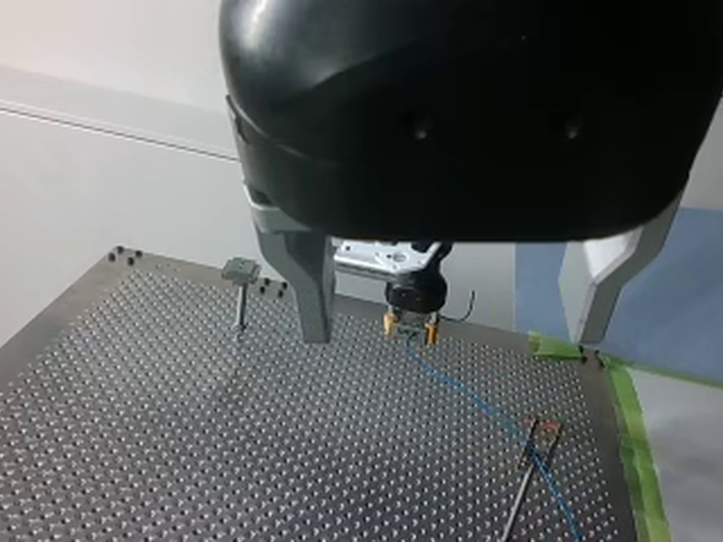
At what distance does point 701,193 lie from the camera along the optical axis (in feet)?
5.258

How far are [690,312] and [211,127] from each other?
1.108 m

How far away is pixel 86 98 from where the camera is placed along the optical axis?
5.457 ft

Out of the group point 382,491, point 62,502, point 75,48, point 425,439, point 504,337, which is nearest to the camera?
point 62,502

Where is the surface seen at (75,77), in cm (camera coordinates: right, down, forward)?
(-69.4, -47.0, 173.8)

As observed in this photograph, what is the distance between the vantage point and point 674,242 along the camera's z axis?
134.6 cm

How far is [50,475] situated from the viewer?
0.706 m

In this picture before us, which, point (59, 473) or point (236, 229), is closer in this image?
point (59, 473)

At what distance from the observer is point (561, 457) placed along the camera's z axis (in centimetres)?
85.7

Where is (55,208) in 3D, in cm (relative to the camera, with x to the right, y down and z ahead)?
(-70.8, -14.3, 164.8)

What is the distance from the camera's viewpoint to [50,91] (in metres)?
1.661

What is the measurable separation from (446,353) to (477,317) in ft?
1.906

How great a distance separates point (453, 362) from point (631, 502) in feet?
1.031

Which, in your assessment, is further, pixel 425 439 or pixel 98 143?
pixel 98 143

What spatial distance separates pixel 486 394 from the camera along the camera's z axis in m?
0.955

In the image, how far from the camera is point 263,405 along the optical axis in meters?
0.855

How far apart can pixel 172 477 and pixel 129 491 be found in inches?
1.73
